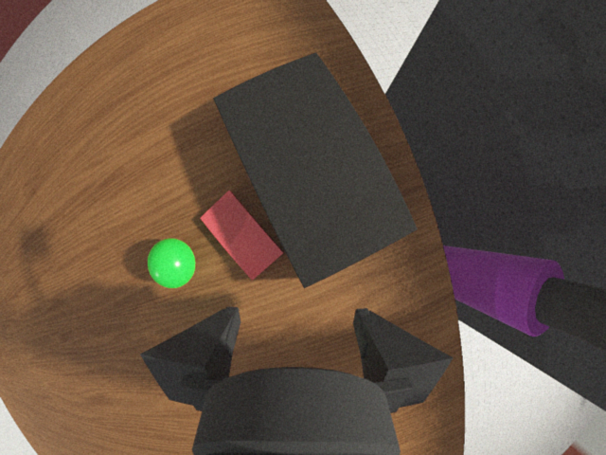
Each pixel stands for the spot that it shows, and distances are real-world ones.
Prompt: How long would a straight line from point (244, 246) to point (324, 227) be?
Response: 7cm

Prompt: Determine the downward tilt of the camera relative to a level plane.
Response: 89 deg

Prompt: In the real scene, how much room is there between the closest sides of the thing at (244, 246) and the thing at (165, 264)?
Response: 2cm

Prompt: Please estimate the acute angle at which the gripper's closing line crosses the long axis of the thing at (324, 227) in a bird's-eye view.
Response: 63 deg

